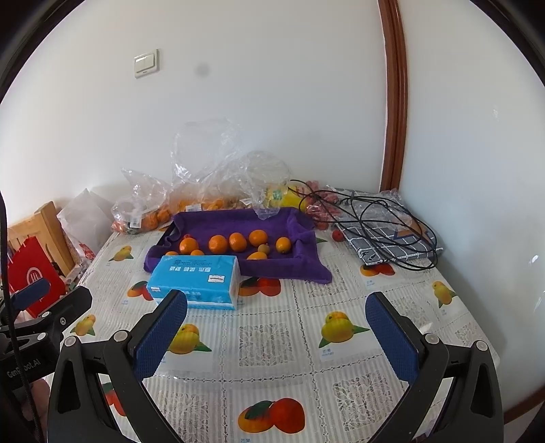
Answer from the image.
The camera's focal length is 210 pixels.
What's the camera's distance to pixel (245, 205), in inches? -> 22.7 in
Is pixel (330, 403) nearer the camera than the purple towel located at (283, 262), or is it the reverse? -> pixel (330, 403)
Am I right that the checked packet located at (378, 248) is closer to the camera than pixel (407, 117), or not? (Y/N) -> Y
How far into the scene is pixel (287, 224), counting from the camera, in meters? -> 0.518 m
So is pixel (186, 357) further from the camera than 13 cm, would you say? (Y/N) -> Y
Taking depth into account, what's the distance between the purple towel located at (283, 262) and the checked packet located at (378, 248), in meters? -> 0.219 m
